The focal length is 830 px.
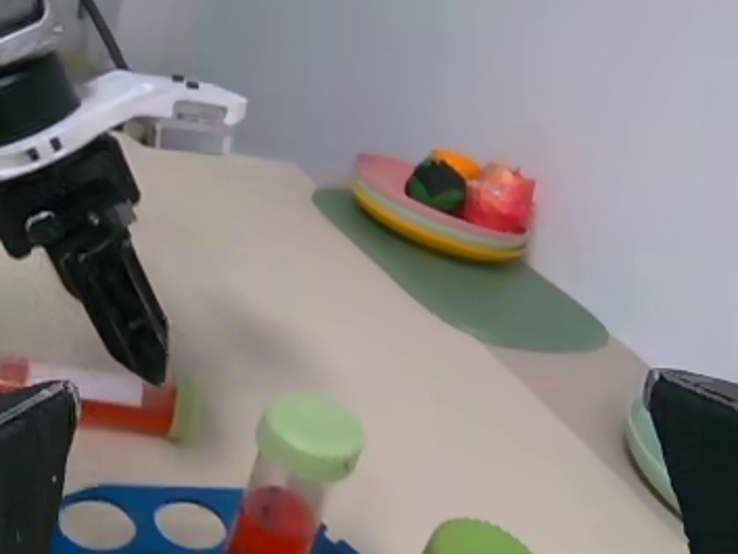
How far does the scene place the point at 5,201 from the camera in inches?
12.64

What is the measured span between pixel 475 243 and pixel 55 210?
521mm

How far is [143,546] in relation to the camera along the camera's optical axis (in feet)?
0.948

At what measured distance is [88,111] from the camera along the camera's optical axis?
318 mm

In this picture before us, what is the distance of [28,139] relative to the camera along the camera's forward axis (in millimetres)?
310

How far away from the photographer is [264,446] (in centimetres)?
26.1

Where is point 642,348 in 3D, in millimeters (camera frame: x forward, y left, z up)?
(768, -246, -65)

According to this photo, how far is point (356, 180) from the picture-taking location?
33.14 inches

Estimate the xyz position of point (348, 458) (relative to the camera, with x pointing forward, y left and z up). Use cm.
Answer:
(25.8, 0.7, -5.7)

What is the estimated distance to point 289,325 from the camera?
58.4 cm

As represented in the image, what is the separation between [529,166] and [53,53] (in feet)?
2.100

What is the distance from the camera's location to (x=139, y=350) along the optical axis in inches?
13.65

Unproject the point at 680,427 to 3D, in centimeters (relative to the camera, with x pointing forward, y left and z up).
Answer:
(9.4, -3.5, -1.7)

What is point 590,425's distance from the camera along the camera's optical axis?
0.608m

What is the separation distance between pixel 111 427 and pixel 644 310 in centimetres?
52.6

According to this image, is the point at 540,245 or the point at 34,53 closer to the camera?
the point at 34,53

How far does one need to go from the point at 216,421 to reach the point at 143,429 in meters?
0.051

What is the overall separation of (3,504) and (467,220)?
78.3cm

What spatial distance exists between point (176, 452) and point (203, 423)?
33 mm
